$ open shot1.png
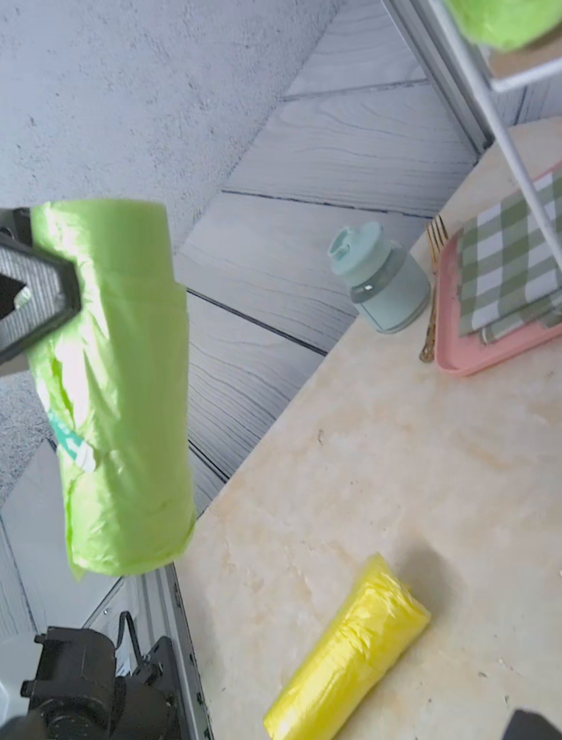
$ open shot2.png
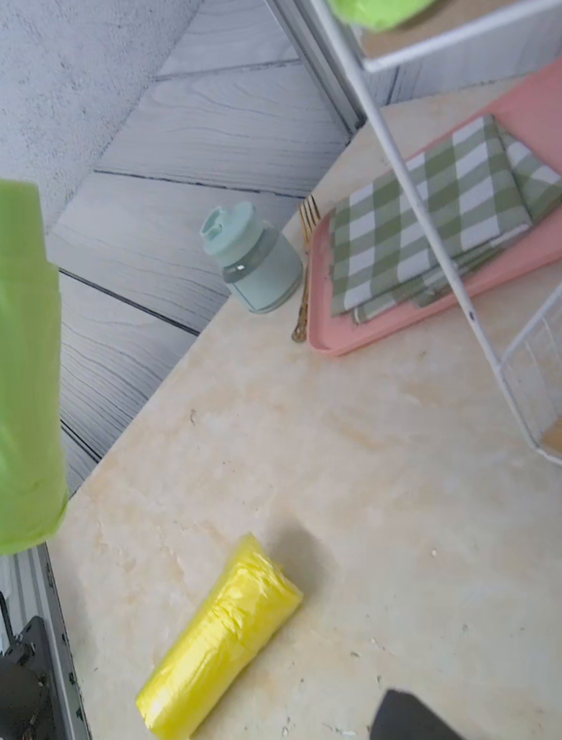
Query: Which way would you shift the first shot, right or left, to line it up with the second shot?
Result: left
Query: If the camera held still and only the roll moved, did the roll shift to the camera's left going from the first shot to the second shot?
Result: yes
